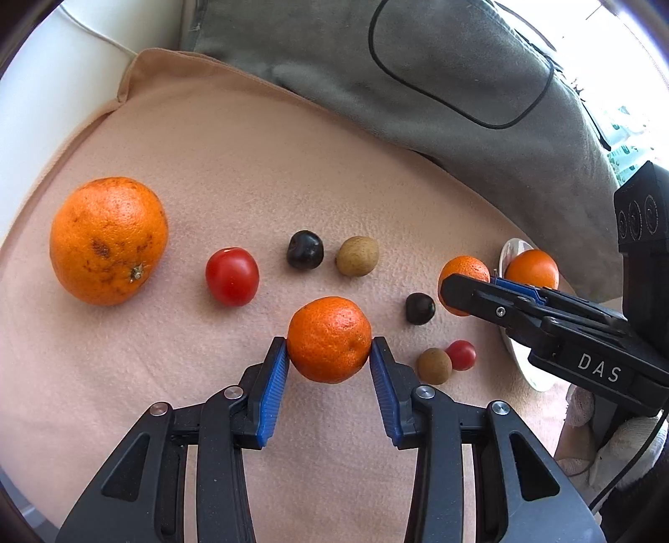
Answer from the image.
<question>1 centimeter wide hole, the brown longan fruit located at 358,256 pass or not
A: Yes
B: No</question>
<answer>B</answer>
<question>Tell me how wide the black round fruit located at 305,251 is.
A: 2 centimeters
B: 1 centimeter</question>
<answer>A</answer>
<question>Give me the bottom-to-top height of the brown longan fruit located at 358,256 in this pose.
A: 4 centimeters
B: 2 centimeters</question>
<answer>B</answer>
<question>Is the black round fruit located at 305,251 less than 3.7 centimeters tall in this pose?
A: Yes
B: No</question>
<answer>A</answer>
